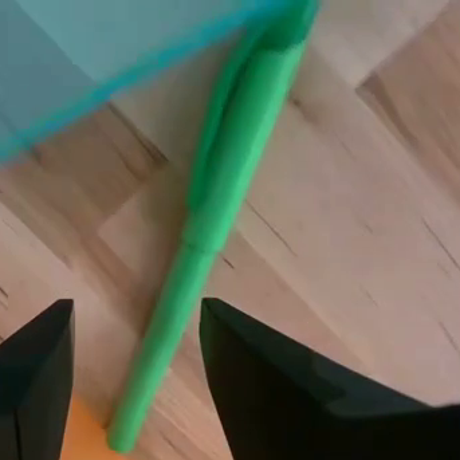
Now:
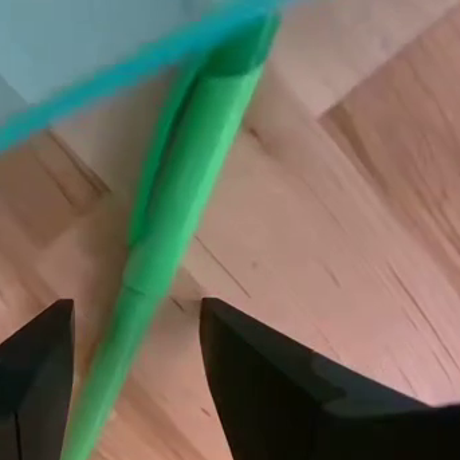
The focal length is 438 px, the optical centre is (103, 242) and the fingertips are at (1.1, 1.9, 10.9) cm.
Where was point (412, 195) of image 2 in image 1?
[442, 153]
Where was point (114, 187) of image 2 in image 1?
[171, 157]
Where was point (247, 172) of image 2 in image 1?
[292, 139]
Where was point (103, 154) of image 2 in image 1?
[163, 126]
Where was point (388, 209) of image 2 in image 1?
[421, 168]
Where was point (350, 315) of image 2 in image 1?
[389, 269]
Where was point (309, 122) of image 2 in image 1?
[347, 92]
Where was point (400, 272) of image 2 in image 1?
[433, 226]
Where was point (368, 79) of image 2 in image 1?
[398, 51]
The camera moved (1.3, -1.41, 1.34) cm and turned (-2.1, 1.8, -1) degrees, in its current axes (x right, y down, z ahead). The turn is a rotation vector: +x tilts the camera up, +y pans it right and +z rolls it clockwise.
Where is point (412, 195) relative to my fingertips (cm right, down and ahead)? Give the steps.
Match in image 1: (442, 153)
Lens distortion: small
Corrected for the turn = (442, 153) rotated by (2.1, -1.8, 1) degrees = (425, 144)
Disparity in y = 144 - 195 = -51 px
Pixels from centre = 144 - 242 = -98 px
Depth = (focal length * move down - pixels from centre * move ahead) / disparity = (438 * (-1.41) - (-98) * 1.34) / (-51) = (-617.58 - (-131.32)) / (-51) = -486.26 / (-51) = 9.5 cm
Right of the camera = (x - centre x) * depth / focal length = (412 - 103) * 9.5 / 438 = 6.7 cm
Down from the camera = (y - centre y) * depth / focal length = (195 - 242) * 9.5 / 438 = -1.0 cm
From the fingertips = (right, down, depth) - fingertips = (6.7, -1.0, 9.5) - (1.1, 1.9, 10.9) = (5.6, -2.9, -1.4) cm
Would the fingertips close on that exact spot? no
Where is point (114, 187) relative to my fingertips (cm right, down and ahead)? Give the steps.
Match in image 1: (171, 157)
Lens distortion: small
Corrected for the turn = (171, 157) rotated by (2.1, -1.8, 1) degrees = (159, 142)
Disparity in x = 159 - 114 = 45 px
Pixels from centre = 159 - 103 = 56 px
Depth = (focal length * move right - pixels from centre * move ahead) / disparity = (438 * 1.3 - 56 * 1.34) / 45 = (569.4 - 75.04) / 45 = 494.36 / 45 = 11.0 cm
Right of the camera = (x - centre x) * depth / focal length = (114 - 103) * 11.0 / 438 = 0.3 cm
Down from the camera = (y - centre y) * depth / focal length = (187 - 242) * 11.0 / 438 = -1.4 cm
From the fingertips = (right, down, depth) - fingertips = (0.3, -1.4, 11.0) - (1.1, 1.9, 10.9) = (-0.8, -3.3, 0.1) cm
Would the fingertips close on that exact spot? no
